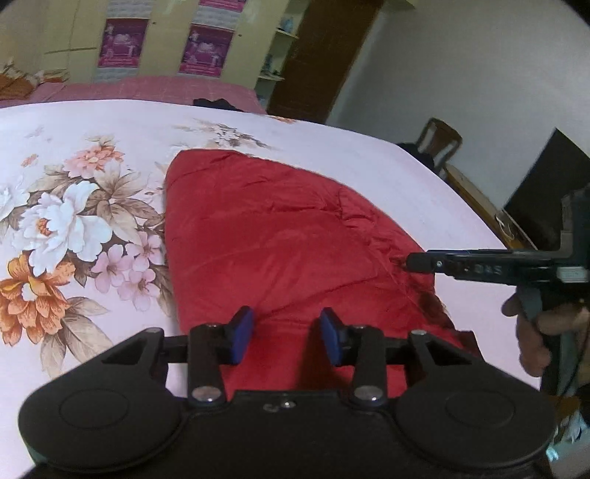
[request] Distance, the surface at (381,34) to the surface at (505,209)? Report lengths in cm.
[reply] ~236.3 centimetres
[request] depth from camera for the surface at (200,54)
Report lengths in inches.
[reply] ~69.7 inches
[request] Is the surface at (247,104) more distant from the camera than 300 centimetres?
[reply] No
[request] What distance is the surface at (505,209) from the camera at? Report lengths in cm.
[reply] ~132.4 centimetres
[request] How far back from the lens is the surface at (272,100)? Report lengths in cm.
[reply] ~260.1 centimetres
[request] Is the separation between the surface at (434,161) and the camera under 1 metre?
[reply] No
